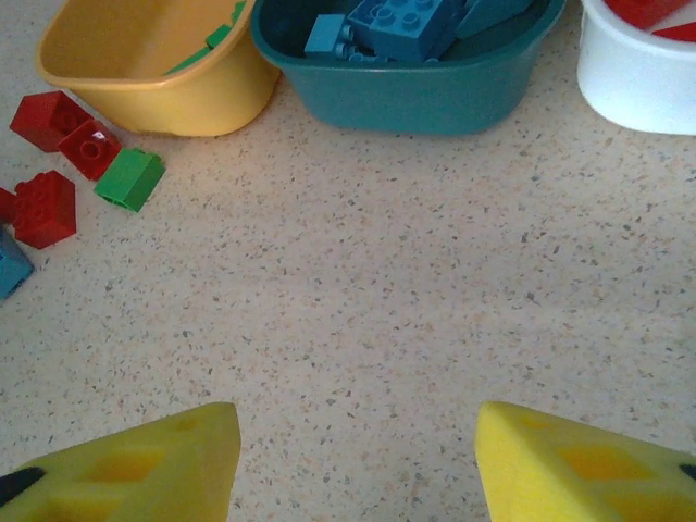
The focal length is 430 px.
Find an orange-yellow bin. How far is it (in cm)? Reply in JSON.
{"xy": [110, 51], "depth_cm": 32.9}
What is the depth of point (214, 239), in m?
0.268
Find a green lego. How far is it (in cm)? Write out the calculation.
Pixel: (128, 179)
Opposite edges: (114, 204), (146, 153)
Size in the image = sqrt((146 - 114)^2 + (204 - 153)^2) = 60 px
Real size: about 4.1 cm
Distance = focal length * real size / size in the image = 430 * 4.1 / 60 = 29.4 cm
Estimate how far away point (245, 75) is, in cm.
25.9
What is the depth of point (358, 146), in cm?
26.8
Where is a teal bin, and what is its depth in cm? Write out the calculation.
Pixel: (462, 92)
Opposite edges: (280, 67), (532, 67)
Size in the image = 532 - 280 = 252 px
Real size: about 12.8 cm
Distance = focal length * real size / size in the image = 430 * 12.8 / 252 = 21.8 cm
